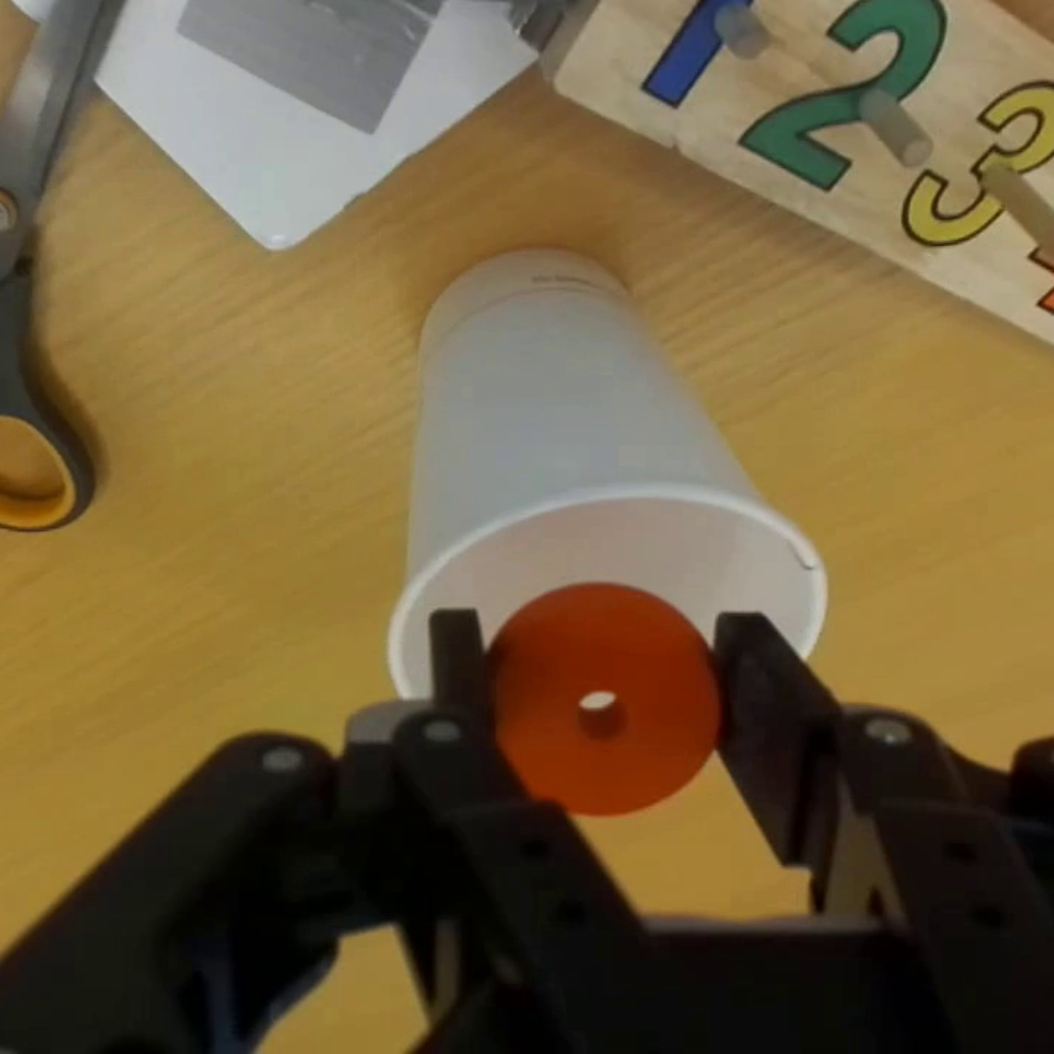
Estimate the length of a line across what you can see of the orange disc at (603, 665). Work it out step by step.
Actual size ≈ 3.8 cm
Edge pixels: (597, 583), (614, 816)
Size in pixels = √((614 − 597)² + (816 − 583)²) = 234 px
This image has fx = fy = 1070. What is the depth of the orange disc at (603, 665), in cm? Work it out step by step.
Depth = focal length × actual size ÷ size in pixels = 1070 × 3.8 ÷ 234 = 17.4 cm
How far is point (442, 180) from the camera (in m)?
0.262
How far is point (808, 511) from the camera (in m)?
0.352
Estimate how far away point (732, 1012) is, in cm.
8.5
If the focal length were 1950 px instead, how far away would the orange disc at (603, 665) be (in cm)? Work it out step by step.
Depth = focal length × actual size ÷ size in pixels = 1950 × 3.8 ÷ 234 = 31.7 cm
